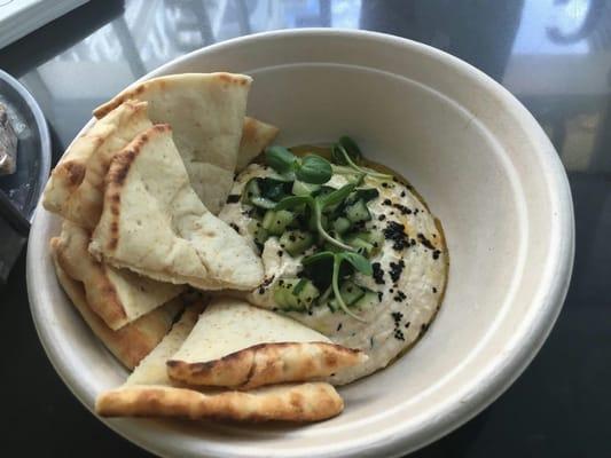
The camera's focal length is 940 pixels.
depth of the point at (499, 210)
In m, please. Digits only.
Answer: 0.392
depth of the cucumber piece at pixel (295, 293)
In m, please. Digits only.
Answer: 0.382
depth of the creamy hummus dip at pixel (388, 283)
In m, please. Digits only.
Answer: 0.392
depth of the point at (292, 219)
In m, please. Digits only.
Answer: 0.403
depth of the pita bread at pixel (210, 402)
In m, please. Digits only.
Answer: 0.316
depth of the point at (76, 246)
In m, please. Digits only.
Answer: 0.357
